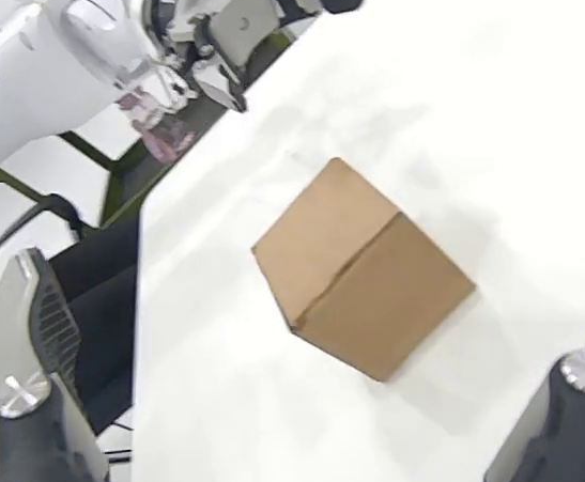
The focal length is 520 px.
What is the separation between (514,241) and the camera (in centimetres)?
28.8

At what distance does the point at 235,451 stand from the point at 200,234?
26.0 cm

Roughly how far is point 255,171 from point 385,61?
17.8 cm

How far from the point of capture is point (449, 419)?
0.266 m

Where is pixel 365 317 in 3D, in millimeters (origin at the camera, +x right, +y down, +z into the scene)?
(39, 40, 275)

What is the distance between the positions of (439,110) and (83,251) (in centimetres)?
66.7

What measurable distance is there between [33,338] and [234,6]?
0.306m

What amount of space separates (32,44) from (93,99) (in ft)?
0.222

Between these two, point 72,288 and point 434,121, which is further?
point 72,288

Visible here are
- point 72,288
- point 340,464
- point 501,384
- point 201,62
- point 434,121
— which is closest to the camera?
point 501,384

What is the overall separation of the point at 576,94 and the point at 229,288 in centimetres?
32.5

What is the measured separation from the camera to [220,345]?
444mm

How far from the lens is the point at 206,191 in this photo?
0.610 meters

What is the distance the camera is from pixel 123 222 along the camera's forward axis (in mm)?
867

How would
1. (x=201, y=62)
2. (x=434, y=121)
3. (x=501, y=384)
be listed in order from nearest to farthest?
(x=501, y=384)
(x=201, y=62)
(x=434, y=121)

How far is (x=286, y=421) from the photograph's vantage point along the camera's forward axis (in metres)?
0.349

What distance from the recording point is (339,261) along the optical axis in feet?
0.862

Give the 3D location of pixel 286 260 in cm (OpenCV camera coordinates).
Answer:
(-0.4, 1.0, 29.6)

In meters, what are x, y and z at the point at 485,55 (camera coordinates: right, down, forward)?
(0.151, -0.148, 0.383)

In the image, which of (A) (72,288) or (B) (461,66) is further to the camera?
(A) (72,288)

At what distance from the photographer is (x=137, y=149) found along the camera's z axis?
50.66 inches

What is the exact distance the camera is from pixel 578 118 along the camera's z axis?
296 millimetres
